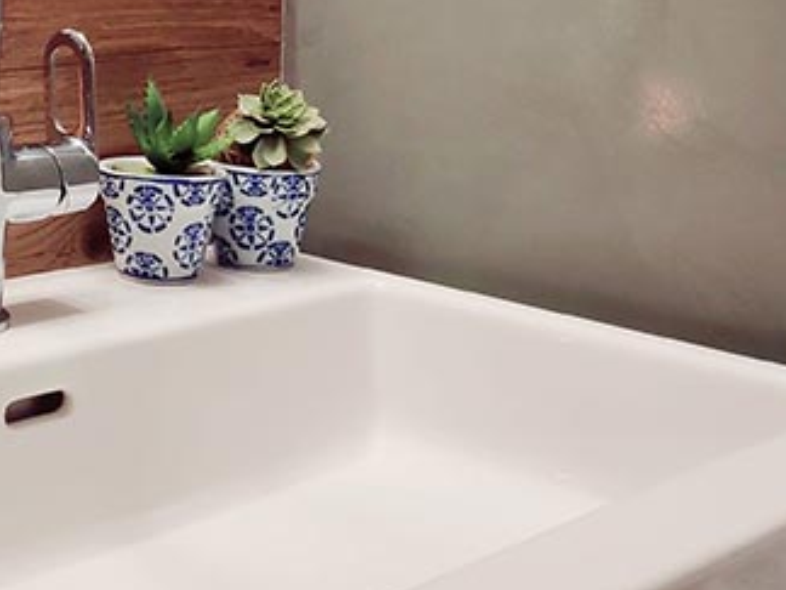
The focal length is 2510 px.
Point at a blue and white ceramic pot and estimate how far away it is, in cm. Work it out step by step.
Pixel: (158, 217)
Edges: (124, 156), (190, 278)
Span in the image = √((190 - 124)² + (278 - 156)²) = 139 px
Real span ≈ 7.2 cm
Depth = focal length × real span / span in the image = 2510 × 7.2 / 139 = 130.0 cm
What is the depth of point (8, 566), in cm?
114.8
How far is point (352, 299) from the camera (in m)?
1.330
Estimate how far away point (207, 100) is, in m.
1.442
